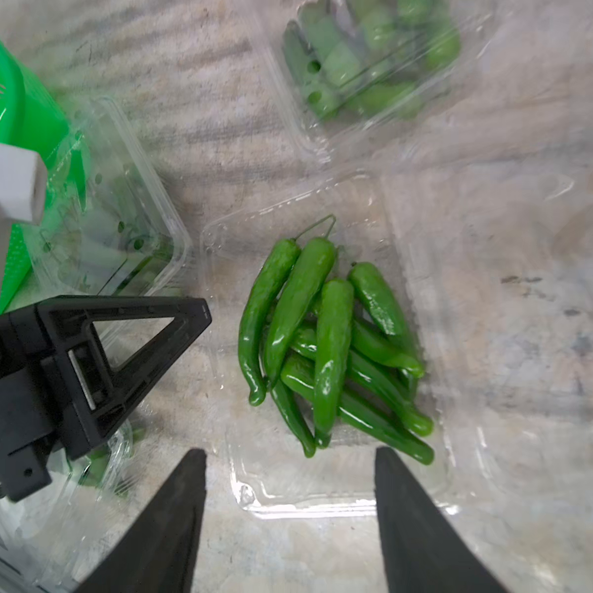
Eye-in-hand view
Query: Which way should I slide the crop box to centre the container seen at column 394, row 64, right or left?
[A] right
[B] left
Result: A
Query: Which half of the photo should I crop off to remove the part of the container seen at column 394, row 64, left or right?
[A] right
[B] left
Result: A
